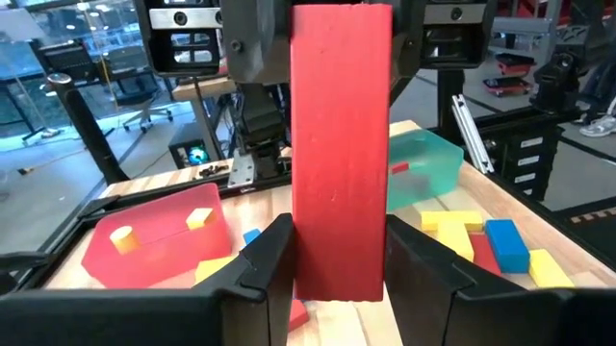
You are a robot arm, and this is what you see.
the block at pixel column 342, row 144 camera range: 0.10 metres.
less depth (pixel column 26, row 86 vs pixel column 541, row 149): Pixel column 541, row 149.
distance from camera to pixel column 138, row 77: 3.64 metres.
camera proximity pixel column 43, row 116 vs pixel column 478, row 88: Pixel column 478, row 88.
